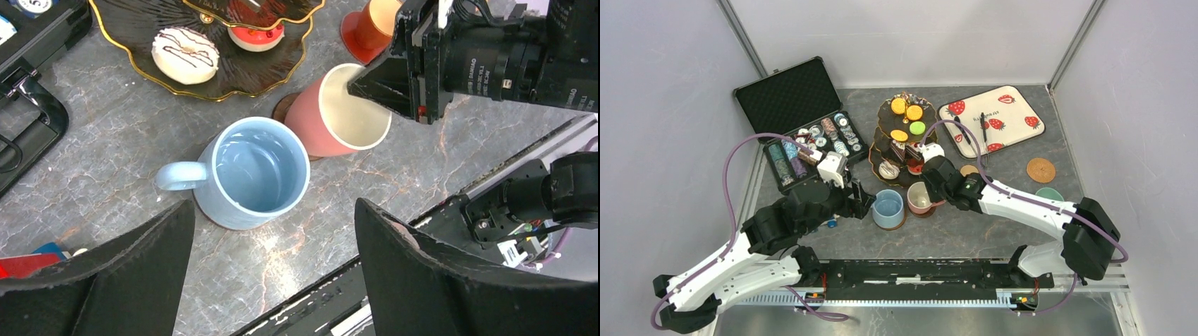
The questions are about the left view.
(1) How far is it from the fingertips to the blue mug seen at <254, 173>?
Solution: About 8.7 inches
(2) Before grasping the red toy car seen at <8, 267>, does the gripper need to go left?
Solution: Yes
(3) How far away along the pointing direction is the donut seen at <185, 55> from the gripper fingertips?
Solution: About 8.9 inches
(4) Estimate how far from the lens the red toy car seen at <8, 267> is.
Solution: About 7.3 inches
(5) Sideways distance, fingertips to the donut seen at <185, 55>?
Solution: 3.6 inches left
